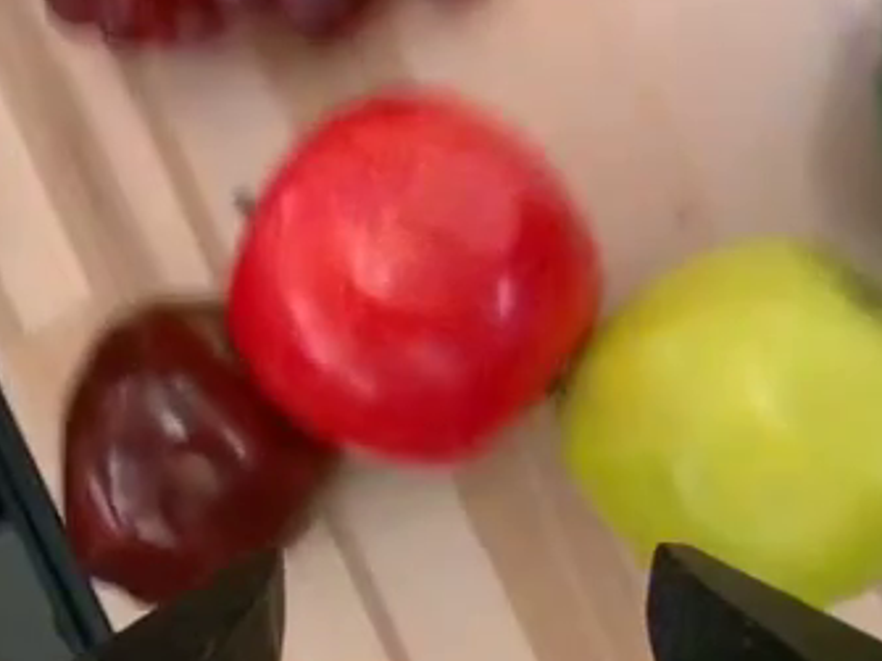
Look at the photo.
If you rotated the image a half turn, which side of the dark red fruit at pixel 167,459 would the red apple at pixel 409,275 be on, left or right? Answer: left
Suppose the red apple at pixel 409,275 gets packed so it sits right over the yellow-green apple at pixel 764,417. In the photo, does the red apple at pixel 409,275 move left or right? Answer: right
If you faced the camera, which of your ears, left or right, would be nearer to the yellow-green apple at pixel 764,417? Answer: left
